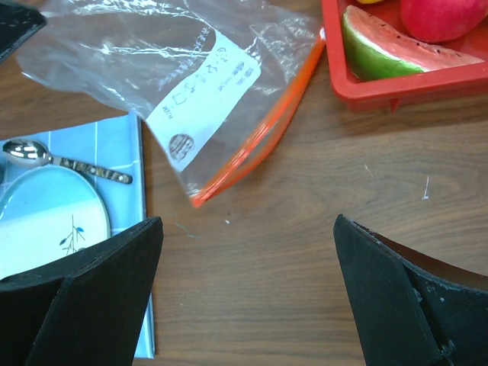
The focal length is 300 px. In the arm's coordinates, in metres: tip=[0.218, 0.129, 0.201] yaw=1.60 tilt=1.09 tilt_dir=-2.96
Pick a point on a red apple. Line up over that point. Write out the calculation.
Red apple: pixel (432, 20)
Going straight down, the gripper lands at: (300, 236)
Offset right in the picture ≈ 0.135 m
Offset up in the picture ≈ 0.187 m
Picture right, in the arm's axes = (cos(yaw), sin(yaw)) = (cos(1.60), sin(1.60)) = (-0.029, 1.000)
Picture up, in the arm's axes = (-sin(yaw), cos(yaw)) = (-1.000, -0.029)
Move = offset right × picture right + offset up × picture up = 0.135 × (-0.029, 1.000) + 0.187 × (-1.000, -0.029) = (-0.191, 0.130) m
New position = tip + move = (0.218, 0.129) + (-0.191, 0.130) = (0.027, 0.259) m
Length of the move = √((-0.191)² + 0.130²) = 0.231 m
Lined up before moving (within 0.02 m)? 0.231 ≥ 0.02, so no
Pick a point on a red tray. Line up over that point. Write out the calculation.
Red tray: pixel (463, 80)
Going straight down, the gripper lands at: (300, 236)
Offset right in the picture ≈ 0.141 m
Offset up in the picture ≈ 0.114 m
Picture right, in the arm's axes = (cos(yaw), sin(yaw)) = (cos(1.60), sin(1.60)) = (-0.029, 1.000)
Picture up, in the arm's axes = (-sin(yaw), cos(yaw)) = (-1.000, -0.029)
Move = offset right × picture right + offset up × picture up = 0.141 × (-0.029, 1.000) + 0.114 × (-1.000, -0.029) = (-0.118, 0.138) m
New position = tip + move = (0.218, 0.129) + (-0.118, 0.138) = (0.100, 0.267) m
Length of the move = √((-0.118)² + 0.138²) = 0.182 m
Lined up before moving (within 0.02 m)? 0.182 ≥ 0.02, so no
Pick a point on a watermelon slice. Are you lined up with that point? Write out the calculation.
Watermelon slice: pixel (380, 52)
Going straight down, the gripper lands at: (300, 236)
Offset right in the picture ≈ 0.089 m
Offset up in the picture ≈ 0.166 m
Picture right, in the arm's axes = (cos(yaw), sin(yaw)) = (cos(1.60), sin(1.60)) = (-0.029, 1.000)
Picture up, in the arm's axes = (-sin(yaw), cos(yaw)) = (-1.000, -0.029)
Move = offset right × picture right + offset up × picture up = 0.089 × (-0.029, 1.000) + 0.166 × (-1.000, -0.029) = (-0.169, 0.084) m
New position = tip + move = (0.218, 0.129) + (-0.169, 0.084) = (0.049, 0.213) m
Length of the move = √((-0.169)² + 0.084²) = 0.189 m
Lined up (within 0.02 m)? 0.189 ≥ 0.02, so no
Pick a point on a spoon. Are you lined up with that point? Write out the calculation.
Spoon: pixel (24, 152)
Going straight down, the gripper lands at: (300, 236)
Offset right in the picture ≈ -0.371 m
Offset up in the picture ≈ 0.117 m
Picture right, in the arm's axes = (cos(yaw), sin(yaw)) = (cos(1.60), sin(1.60)) = (-0.029, 1.000)
Picture up, in the arm's axes = (-sin(yaw), cos(yaw)) = (-1.000, -0.029)
Move = offset right × picture right + offset up × picture up = -0.371 × (-0.029, 1.000) + 0.117 × (-1.000, -0.029) = (-0.106, -0.374) m
New position = tip + move = (0.218, 0.129) + (-0.106, -0.374) = (0.112, -0.245) m
Length of the move = √((-0.106)² + (-0.374)²) = 0.389 m
Lined up (within 0.02 m)? 0.389 ≥ 0.02, so no
